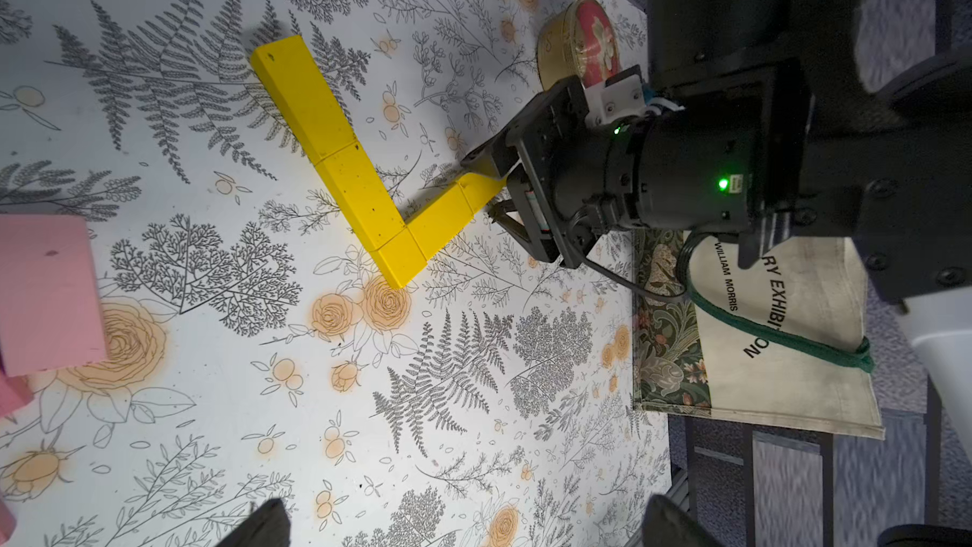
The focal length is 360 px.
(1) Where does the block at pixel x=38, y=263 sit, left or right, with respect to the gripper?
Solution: Going by the photo, left.
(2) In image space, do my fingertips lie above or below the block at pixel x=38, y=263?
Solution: In the picture, the fingertips are below the block at pixel x=38, y=263.
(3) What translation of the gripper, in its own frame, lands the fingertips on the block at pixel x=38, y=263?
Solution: You'd move 6.7 inches left, 1.5 inches up and 3.0 inches forward.
